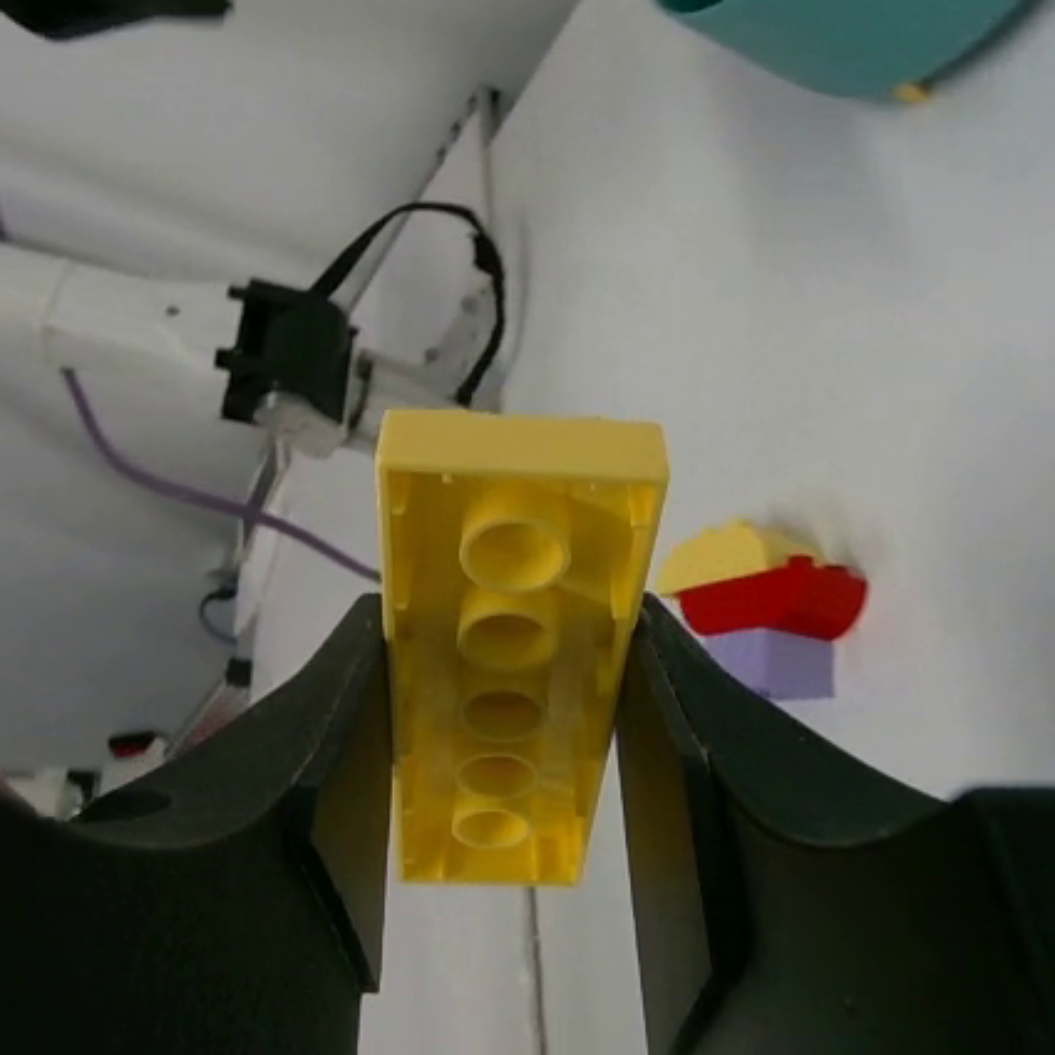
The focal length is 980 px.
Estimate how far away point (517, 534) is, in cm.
11.3
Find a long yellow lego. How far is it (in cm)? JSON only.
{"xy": [520, 522], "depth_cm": 10.7}
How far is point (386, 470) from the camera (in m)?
0.105
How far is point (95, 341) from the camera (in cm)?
53.7
